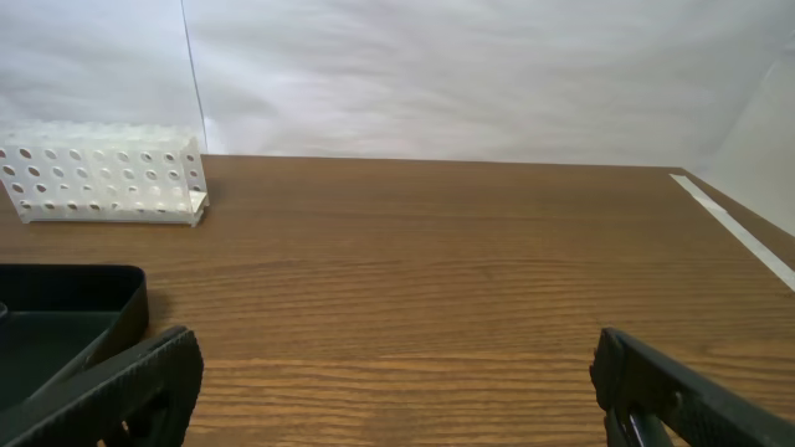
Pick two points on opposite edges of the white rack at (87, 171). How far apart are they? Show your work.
True size ~ 10.1 cm
Edge pixels: (103, 220), (104, 124)
Size in the image = sqrt((104 - 103)**2 + (220 - 124)**2) = 96 px
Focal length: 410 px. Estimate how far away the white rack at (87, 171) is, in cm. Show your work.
Distance from the camera = focal length * true size / size in the image = 410 * 10.1 / 96 = 43.1 cm
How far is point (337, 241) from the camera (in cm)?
43.5
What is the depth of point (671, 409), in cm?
6.9
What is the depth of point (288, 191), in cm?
52.1
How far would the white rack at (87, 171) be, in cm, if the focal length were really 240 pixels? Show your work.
Distance from the camera = focal length * true size / size in the image = 240 * 10.1 / 96 = 25.2 cm
